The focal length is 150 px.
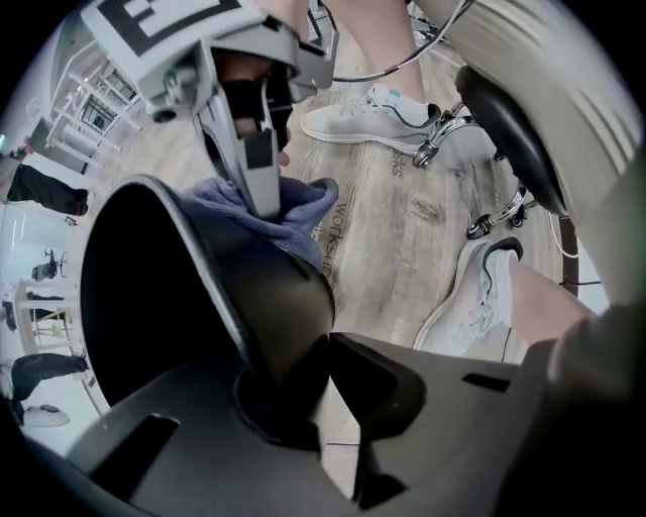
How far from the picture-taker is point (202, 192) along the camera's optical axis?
3.56 inches

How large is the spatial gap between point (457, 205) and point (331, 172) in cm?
30.1

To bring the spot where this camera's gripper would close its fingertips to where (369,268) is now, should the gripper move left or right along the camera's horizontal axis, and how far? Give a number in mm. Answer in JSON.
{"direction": "right", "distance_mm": 77}

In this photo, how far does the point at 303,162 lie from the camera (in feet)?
1.029

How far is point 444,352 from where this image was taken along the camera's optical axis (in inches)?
7.52

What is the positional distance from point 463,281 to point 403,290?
11.8 cm

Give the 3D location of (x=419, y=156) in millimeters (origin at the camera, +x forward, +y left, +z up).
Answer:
(269, -212, 227)

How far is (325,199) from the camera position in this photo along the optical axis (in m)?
0.159

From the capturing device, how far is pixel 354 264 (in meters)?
0.278

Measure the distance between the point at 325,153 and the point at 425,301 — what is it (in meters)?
0.382

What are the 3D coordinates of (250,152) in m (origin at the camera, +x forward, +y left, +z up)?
(0.078, 0.045, 0.065)

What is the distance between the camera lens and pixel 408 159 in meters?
0.298

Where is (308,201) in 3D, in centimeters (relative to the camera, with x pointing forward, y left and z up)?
(15.3, 1.6, 5.9)

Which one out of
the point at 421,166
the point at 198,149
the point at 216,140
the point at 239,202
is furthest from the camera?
the point at 198,149

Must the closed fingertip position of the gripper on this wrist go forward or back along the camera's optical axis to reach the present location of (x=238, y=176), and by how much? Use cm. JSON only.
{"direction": "back", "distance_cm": 2.3}

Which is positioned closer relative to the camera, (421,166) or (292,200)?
(292,200)

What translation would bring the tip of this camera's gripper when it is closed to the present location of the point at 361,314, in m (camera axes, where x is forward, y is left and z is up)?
(0.156, -0.061, -0.051)

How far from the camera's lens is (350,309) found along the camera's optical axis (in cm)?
26.9

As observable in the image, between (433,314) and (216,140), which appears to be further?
(433,314)

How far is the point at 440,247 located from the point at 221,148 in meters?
0.364

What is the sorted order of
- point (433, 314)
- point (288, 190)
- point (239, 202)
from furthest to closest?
1. point (433, 314)
2. point (288, 190)
3. point (239, 202)

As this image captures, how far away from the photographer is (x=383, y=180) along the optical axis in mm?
295

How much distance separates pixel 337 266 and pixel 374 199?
156mm

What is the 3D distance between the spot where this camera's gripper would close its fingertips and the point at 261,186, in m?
0.118

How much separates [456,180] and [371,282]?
33.7 cm

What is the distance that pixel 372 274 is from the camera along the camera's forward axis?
27.4 cm
